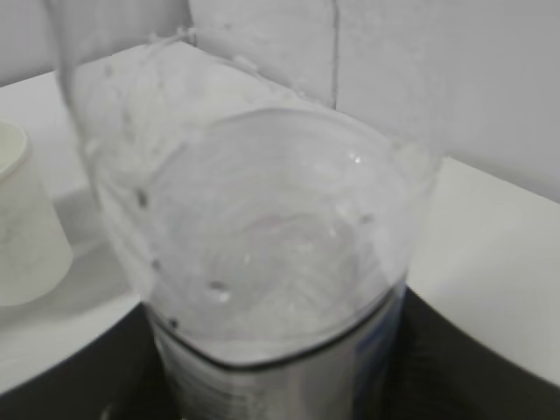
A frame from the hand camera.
Guess how far the surface at (498, 44) is from the lens. Reply in plain English.
Answer:
Measured from the camera, the surface at (498, 44) is 30.8 cm away.
Could you tell me how far apart the surface at (498, 44) and the surface at (461, 395) really are? Reply in plain English.
Answer:
The segment joining the surface at (498, 44) and the surface at (461, 395) has a length of 30.9 cm.
At what distance from the camera does the surface at (153, 381) appear? Reply in plain English.
Answer:
The surface at (153, 381) is at a depth of 7.8 cm.
Estimate the real-world distance between the surface at (153, 360) and the surface at (451, 347). Reply in plain English.
Answer:
Straight-line distance, the surface at (153, 360) to the surface at (451, 347): 5.3 cm.
